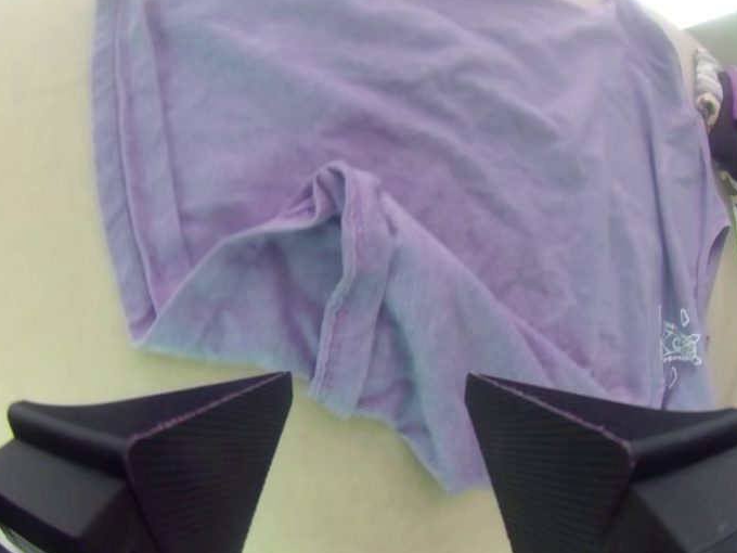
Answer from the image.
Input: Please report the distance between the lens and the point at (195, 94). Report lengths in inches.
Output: approximately 6.1 in
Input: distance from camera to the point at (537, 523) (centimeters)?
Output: approximately 6.1 cm
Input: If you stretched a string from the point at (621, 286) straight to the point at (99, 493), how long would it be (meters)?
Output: approximately 0.316 m
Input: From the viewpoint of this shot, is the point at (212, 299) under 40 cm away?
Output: yes
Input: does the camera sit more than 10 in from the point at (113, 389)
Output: no
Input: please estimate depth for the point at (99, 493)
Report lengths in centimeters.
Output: approximately 3.4 cm
